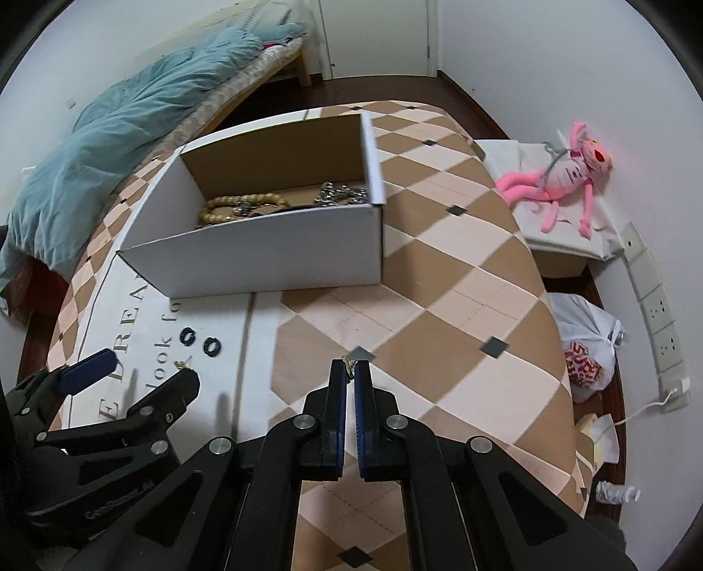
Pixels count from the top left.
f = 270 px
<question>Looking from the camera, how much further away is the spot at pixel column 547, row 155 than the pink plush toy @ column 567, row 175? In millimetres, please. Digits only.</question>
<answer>115</answer>
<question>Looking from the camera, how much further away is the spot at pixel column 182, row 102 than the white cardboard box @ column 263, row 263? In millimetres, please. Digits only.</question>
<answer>284</answer>
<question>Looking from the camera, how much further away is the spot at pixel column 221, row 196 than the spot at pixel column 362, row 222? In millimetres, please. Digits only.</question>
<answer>112</answer>
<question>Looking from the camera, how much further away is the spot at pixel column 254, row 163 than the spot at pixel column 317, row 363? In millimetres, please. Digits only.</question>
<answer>54</answer>
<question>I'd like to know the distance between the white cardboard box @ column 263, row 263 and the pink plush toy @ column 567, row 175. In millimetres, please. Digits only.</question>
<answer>743</answer>
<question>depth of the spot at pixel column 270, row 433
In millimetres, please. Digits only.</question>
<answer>73</answer>
